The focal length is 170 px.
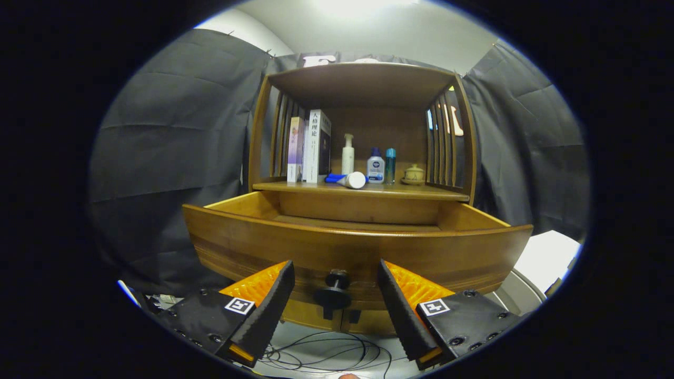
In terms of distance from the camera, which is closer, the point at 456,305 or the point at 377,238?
the point at 456,305

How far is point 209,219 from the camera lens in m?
0.18

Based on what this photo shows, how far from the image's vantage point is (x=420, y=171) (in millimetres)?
546

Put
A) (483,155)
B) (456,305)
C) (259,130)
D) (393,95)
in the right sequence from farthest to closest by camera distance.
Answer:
1. (483,155)
2. (393,95)
3. (259,130)
4. (456,305)

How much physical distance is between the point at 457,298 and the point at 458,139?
123.5 cm

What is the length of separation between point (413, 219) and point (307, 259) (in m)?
0.37

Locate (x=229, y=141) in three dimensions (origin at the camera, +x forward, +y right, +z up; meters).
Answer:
(0.820, -0.671, 0.378)

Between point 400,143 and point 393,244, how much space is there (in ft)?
1.98

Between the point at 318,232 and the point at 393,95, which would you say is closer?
the point at 318,232

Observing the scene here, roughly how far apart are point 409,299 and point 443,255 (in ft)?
0.29

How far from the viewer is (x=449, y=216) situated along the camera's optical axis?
36.4 cm

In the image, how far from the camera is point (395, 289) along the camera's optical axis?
9.6 centimetres

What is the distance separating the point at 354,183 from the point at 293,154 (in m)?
0.27

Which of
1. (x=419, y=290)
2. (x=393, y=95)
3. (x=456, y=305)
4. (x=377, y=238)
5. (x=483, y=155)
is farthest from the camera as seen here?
(x=483, y=155)

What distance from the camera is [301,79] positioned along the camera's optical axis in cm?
40.4

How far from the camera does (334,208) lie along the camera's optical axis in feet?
1.58

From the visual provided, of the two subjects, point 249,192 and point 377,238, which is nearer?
point 377,238

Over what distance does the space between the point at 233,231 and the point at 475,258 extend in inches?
11.37

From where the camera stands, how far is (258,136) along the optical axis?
0.41 m

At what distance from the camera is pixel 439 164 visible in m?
0.49

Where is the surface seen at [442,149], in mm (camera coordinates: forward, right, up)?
(476, 326, 177)

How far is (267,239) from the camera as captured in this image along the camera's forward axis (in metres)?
0.17

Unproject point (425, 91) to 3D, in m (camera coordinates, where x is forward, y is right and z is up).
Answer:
(0.417, 0.277, 0.397)
